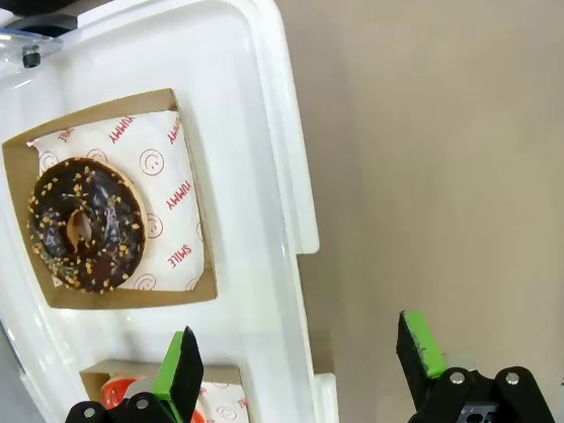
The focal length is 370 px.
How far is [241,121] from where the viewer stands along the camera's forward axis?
223 mm

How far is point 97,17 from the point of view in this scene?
18.9 centimetres

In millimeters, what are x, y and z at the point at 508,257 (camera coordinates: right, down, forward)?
(174, 34, 242)

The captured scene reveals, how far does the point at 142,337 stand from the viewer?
26.9cm

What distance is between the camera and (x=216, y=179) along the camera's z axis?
23.3 cm

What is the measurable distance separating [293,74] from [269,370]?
0.706ft

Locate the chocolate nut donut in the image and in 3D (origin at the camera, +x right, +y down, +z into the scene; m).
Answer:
(83,224), at (-0.134, 0.008, 0.223)

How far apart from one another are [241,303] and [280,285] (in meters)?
0.03

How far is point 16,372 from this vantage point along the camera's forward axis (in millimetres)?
274

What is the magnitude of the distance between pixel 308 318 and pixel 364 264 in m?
0.06

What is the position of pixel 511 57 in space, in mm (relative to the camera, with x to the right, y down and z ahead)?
(163, -109, 206)

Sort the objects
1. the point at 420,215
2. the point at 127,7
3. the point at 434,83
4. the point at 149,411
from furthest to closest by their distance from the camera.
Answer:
the point at 420,215 → the point at 434,83 → the point at 127,7 → the point at 149,411

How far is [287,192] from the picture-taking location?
0.22m

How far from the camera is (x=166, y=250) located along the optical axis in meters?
0.25

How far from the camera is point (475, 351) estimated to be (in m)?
0.26

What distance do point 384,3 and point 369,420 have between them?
332 mm

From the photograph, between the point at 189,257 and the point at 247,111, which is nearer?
the point at 247,111
